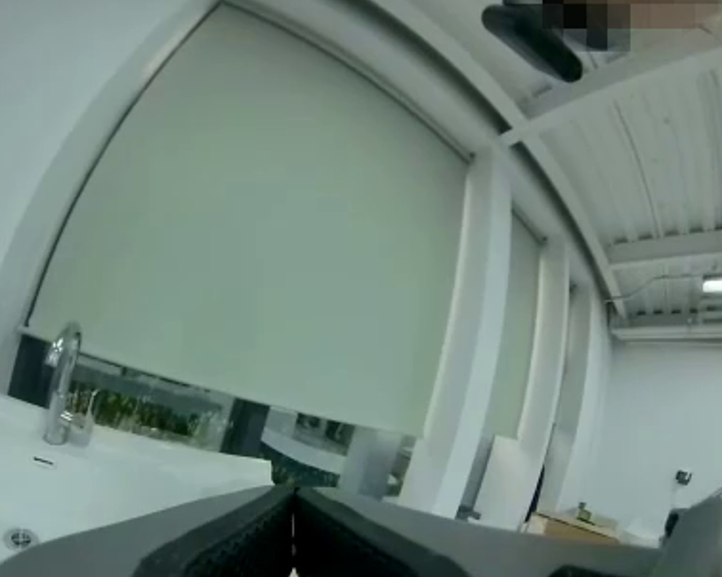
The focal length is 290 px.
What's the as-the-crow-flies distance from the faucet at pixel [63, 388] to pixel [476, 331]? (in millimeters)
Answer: Around 1494 mm, point to point.
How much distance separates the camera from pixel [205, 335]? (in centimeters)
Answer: Close to 75.1 cm.
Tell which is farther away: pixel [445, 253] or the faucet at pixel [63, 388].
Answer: My answer is pixel [445, 253].
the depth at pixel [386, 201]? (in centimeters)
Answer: About 129.3 cm from the camera.
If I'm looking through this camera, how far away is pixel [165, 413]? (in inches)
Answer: 40.2 in from the camera.
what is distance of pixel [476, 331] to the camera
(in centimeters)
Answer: 134.6 cm.
